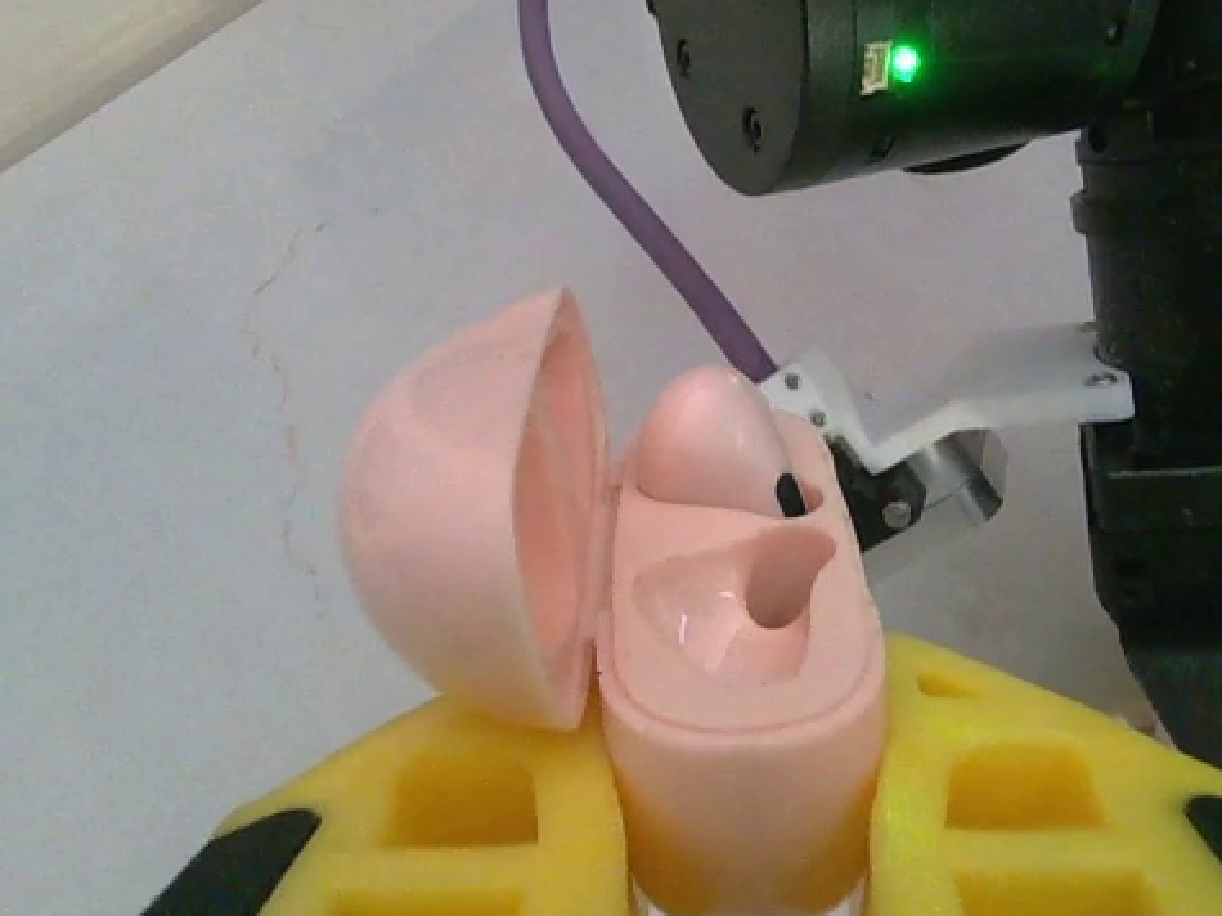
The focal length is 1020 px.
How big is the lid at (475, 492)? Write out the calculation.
Actual size ≈ 2.8 cm
Edge pixels: (475, 328), (475, 703)
Apparent size = 703 - 328 = 375 px
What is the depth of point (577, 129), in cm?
22.0
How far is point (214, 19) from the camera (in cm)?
66.7
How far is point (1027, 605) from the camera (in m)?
0.270
